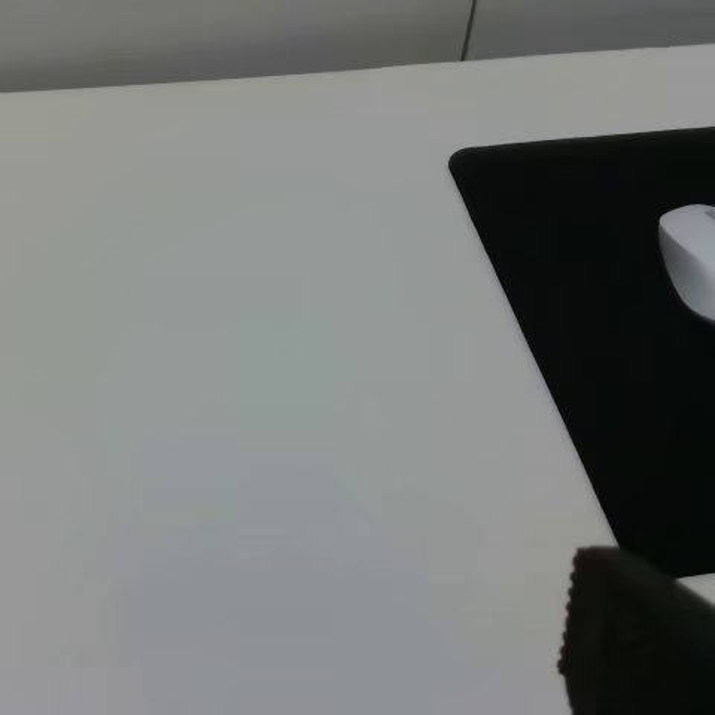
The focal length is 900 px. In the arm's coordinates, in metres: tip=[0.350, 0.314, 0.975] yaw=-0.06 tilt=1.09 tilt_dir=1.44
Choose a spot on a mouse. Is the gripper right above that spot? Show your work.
Mouse: pixel (688, 258)
Spot straight below the gripper: below the image
Error right in the image ≈ 0.258 m
Error up in the image ≈ 0.285 m
Image right, in the arm's axes = (cos(yaw), sin(yaw)) = (cos(-0.06), sin(-0.06)) = (0.998, -0.060)
Image up, in the arm's axes = (-sin(yaw), cos(yaw)) = (0.060, 0.998)
Move = error right · image right + error up · image up = 0.258 · (0.998, -0.060) + 0.285 · (0.060, 0.998) = (0.275, 0.269) m
Goal = tip + move = (0.350, 0.314) + (0.275, 0.269) = (0.625, 0.583) m
Distance to move = √(0.275² + 0.269²) = 0.385 m
Lined up (within 0.02 m)? 0.385 ≥ 0.02, so no
